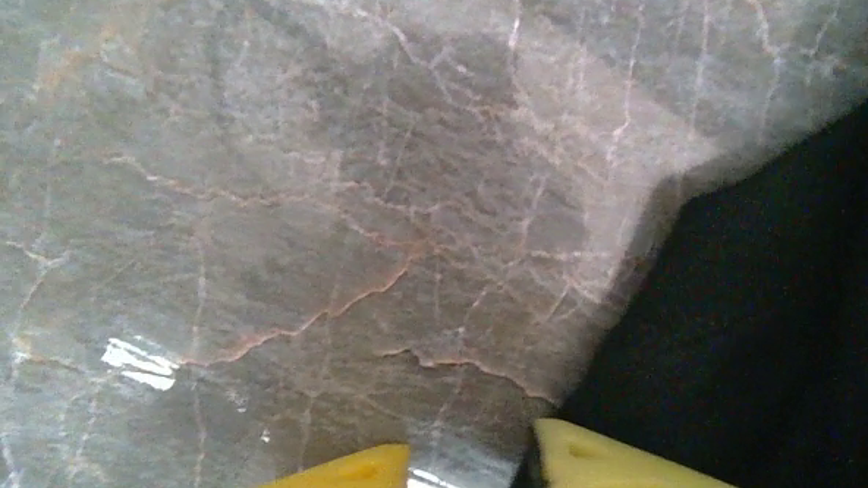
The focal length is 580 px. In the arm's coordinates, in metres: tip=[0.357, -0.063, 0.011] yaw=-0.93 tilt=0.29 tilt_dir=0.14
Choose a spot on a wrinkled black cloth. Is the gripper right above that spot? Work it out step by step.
Wrinkled black cloth: pixel (767, 362)
Where the gripper would land: (468, 451)
Gap right in the image ≈ 0.046 m
Gap up in the image ≈ 0.015 m
Image right, in the arm's axes = (cos(yaw), sin(yaw)) = (cos(-0.93), sin(-0.93)) = (0.598, -0.802)
Image up, in the arm's axes = (-sin(yaw), cos(yaw)) = (0.802, 0.598)
Move = gap right * image right + gap up * image up = 0.046 * (0.598, -0.802) + 0.015 * (0.802, 0.598) = (0.040, -0.028) m
Target = tip + move = (0.357, -0.063) + (0.040, -0.028) = (0.397, -0.091) m
Length of the move = sqrt(0.040^2 + (-0.028)^2) = 0.049 m
Lined up (within 0.02 m)? 0.049 >= 0.02, so no
